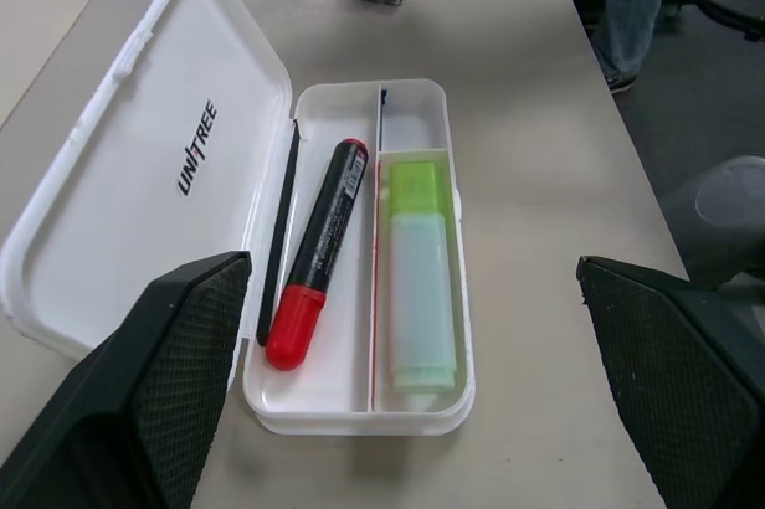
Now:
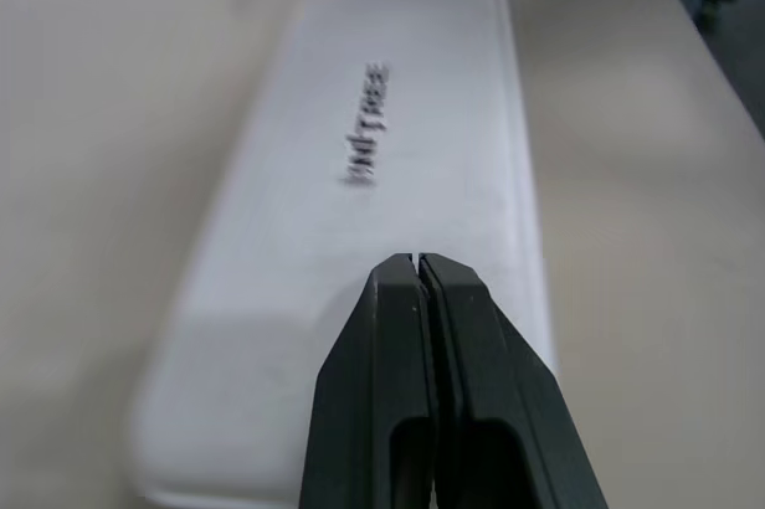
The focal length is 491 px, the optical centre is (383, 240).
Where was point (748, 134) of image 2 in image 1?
[633, 169]
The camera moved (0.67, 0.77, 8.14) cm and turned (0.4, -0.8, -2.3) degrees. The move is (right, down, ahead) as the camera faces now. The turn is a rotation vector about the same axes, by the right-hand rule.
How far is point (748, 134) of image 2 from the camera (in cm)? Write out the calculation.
Match in image 1: (633, 169)
Lens distortion: too large to triangulate
Depth ≈ 16.9 cm
